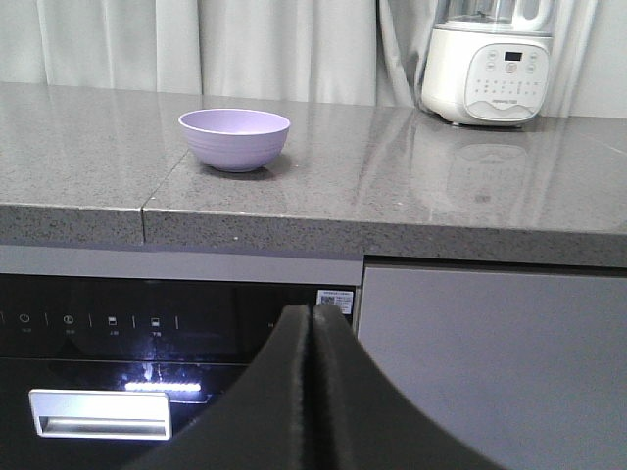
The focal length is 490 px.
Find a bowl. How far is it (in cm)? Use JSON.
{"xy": [238, 141], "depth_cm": 53.5}
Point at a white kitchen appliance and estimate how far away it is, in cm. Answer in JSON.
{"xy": [486, 72], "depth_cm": 83.7}
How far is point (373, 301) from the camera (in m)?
0.536
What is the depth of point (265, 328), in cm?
55.3
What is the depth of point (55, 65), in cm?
101.9
